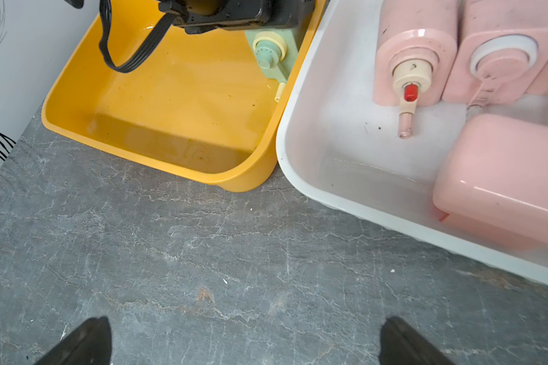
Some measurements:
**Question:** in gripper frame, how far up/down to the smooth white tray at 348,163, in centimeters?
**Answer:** Down: 2.7 cm

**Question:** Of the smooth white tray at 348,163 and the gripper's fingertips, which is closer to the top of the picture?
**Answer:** The smooth white tray at 348,163

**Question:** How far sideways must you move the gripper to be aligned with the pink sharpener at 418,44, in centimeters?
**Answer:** Right: 12.6 cm

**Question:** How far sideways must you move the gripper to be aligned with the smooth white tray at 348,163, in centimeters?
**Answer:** Right: 10.0 cm

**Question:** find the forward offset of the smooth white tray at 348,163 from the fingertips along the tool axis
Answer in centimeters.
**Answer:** 18.6 cm

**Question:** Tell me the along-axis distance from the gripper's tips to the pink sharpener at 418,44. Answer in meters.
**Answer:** 0.160 m

